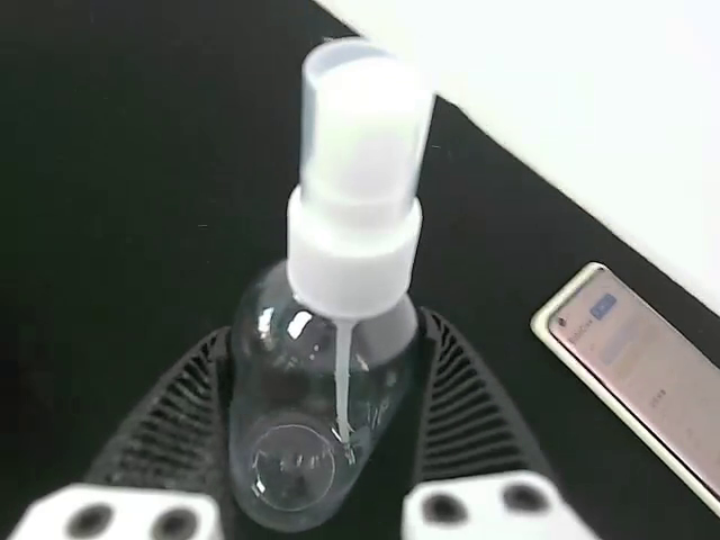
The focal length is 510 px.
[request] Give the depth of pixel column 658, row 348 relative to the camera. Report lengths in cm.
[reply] 27.8
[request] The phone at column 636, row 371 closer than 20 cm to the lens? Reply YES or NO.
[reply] NO.
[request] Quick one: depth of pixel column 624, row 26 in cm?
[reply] 31.0
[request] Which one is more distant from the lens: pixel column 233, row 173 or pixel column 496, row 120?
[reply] pixel column 496, row 120
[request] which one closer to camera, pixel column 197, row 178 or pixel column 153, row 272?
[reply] pixel column 153, row 272
